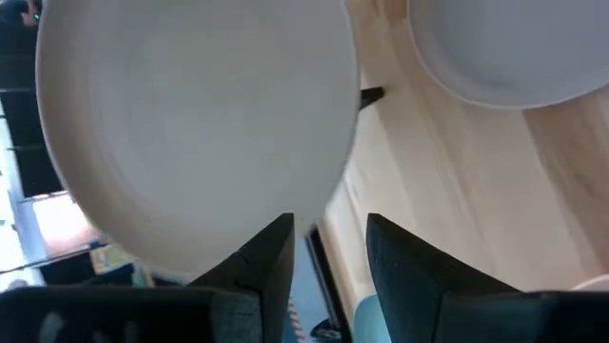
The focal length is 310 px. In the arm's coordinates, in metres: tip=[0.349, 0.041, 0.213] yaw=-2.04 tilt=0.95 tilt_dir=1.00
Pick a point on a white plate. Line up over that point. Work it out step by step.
White plate: pixel (200, 90)
Going straight down, the gripper lands at: (554, 153)
Offset right in the picture: about -0.125 m
Offset up in the picture: about 0.047 m
Picture right, in the arm's axes = (cos(yaw), sin(yaw)) = (cos(-2.04), sin(-2.04)) = (-0.452, -0.892)
Picture up, in the arm's axes = (-sin(yaw), cos(yaw)) = (0.892, -0.452)
Move = offset right * picture right + offset up * picture up = -0.125 * (-0.452, -0.892) + 0.047 * (0.892, -0.452) = (0.098, 0.090) m
Goal = tip + move = (0.349, 0.041) + (0.098, 0.090) = (0.447, 0.131) m
Length of the move = sqrt(0.098^2 + 0.090^2) = 0.133 m
Lined up before the move (within 0.02 m)? 0.133 >= 0.02, so no
